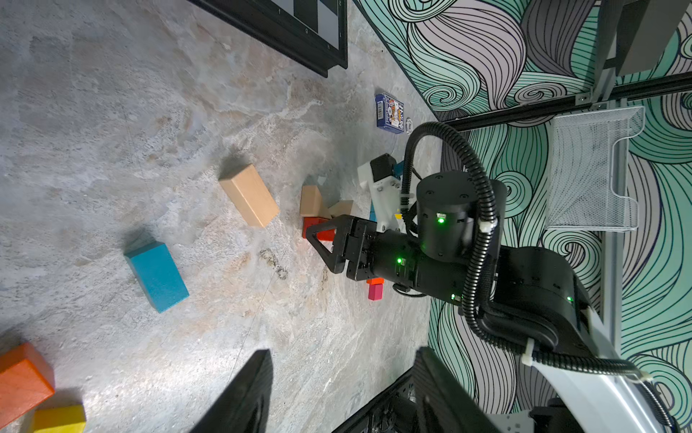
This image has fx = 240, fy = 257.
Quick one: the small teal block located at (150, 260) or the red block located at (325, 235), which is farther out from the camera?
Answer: red block
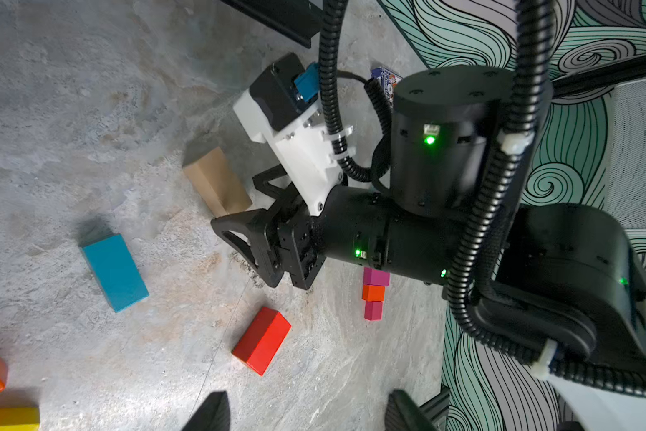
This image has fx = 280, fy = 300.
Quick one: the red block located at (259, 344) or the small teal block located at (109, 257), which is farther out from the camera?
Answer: red block
